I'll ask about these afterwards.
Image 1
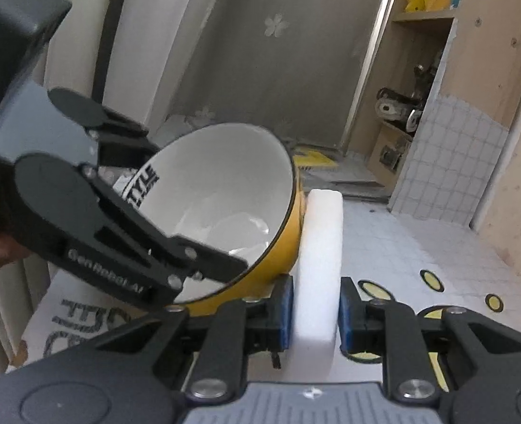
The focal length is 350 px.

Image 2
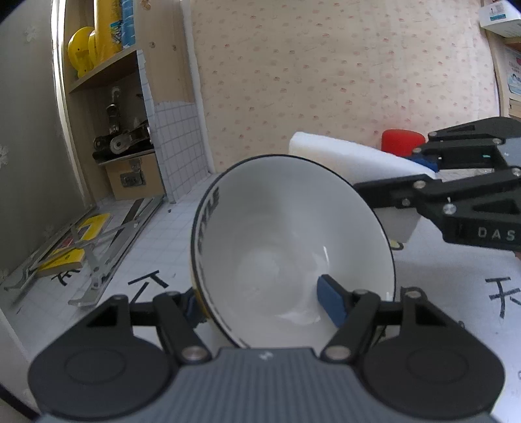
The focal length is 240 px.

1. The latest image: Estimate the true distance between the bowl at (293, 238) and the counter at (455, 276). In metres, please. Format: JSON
{"estimate_m": 0.154}
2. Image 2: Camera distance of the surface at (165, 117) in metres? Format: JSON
{"estimate_m": 0.324}
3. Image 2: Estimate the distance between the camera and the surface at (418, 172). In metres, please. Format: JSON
{"estimate_m": 0.124}
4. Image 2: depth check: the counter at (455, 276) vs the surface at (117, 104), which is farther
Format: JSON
{"estimate": "surface at (117, 104)"}
